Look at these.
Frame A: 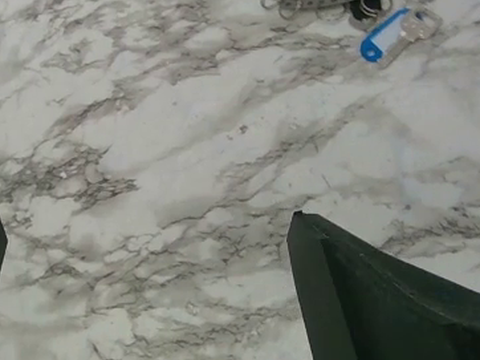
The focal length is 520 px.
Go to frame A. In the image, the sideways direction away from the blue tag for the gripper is left.
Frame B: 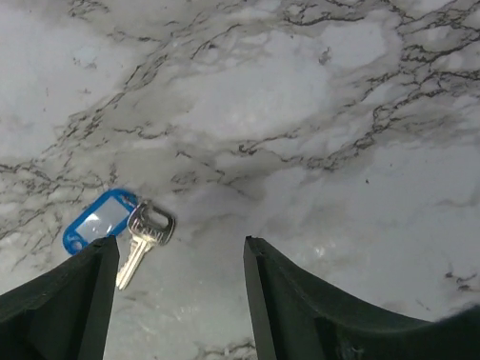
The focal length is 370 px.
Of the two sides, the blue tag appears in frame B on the left.
